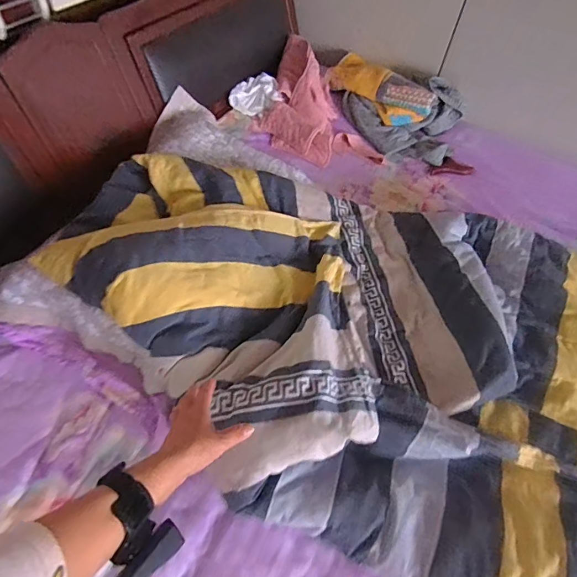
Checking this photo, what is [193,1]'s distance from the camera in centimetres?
108.7

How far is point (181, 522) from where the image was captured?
65.5cm

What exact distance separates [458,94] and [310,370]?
3.591 feet

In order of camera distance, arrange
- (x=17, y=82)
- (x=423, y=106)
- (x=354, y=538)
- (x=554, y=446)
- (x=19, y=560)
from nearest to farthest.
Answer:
(x=19, y=560), (x=354, y=538), (x=554, y=446), (x=17, y=82), (x=423, y=106)

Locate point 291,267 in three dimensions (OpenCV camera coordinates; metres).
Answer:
(0.006, -0.041, 0.831)

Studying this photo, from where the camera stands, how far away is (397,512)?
63.6 centimetres

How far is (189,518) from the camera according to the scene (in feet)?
2.169

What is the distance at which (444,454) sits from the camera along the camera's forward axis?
69.6 centimetres

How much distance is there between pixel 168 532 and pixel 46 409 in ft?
1.500

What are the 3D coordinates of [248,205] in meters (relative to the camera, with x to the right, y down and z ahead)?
(-0.083, -0.175, 0.891)

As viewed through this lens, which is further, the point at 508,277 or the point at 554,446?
the point at 508,277

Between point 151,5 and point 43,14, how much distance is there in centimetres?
25.1

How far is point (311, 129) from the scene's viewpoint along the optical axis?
1.231 meters

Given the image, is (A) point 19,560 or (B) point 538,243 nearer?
(A) point 19,560

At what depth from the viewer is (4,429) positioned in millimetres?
718

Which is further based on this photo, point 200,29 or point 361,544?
point 200,29

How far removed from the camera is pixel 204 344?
0.705m

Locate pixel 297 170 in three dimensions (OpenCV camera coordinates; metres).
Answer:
(0.024, -0.310, 1.111)

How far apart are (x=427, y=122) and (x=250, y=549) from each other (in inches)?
49.16

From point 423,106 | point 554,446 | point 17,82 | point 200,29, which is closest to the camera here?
point 554,446

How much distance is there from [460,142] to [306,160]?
52.8 cm

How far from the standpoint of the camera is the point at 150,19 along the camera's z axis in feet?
3.368

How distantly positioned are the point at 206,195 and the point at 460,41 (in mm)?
943
